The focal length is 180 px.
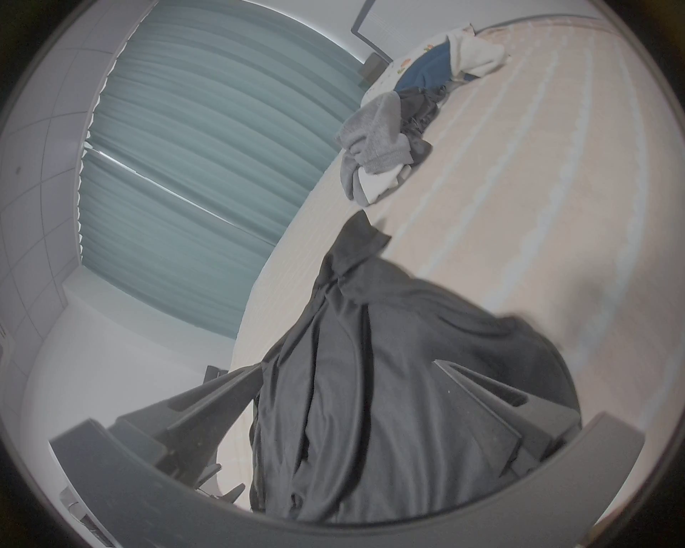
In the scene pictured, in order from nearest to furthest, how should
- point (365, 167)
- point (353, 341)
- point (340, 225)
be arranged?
point (353, 341)
point (365, 167)
point (340, 225)

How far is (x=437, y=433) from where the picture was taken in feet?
0.33

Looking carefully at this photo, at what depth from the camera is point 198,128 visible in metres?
0.94

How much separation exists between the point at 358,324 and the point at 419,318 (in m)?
0.08

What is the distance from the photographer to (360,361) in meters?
0.19

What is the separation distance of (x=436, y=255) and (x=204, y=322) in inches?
107.18

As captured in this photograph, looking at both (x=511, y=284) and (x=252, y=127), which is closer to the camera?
(x=511, y=284)

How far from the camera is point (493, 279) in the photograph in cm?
12.4

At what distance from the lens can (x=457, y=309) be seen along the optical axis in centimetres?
13.4

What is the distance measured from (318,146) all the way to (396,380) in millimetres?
1553

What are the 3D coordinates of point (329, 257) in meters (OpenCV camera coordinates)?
(-0.018, -0.024, 0.265)

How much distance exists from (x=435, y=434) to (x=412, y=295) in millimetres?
121

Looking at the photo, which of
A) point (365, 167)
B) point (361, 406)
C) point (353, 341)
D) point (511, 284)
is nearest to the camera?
point (511, 284)

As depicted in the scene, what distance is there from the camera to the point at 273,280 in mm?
812

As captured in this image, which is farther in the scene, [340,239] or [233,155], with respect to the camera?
[233,155]

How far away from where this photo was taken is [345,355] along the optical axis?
224mm

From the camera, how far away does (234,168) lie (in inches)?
47.28

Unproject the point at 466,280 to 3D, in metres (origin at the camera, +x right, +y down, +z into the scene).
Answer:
(0.111, 0.006, 0.145)

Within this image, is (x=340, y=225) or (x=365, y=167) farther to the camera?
(x=340, y=225)

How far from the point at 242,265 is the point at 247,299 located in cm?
44.7

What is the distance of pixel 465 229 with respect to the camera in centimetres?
16.4

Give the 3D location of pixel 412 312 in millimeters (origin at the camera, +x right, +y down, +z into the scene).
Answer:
(70, 38, 174)

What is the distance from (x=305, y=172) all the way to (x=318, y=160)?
0.466 ft
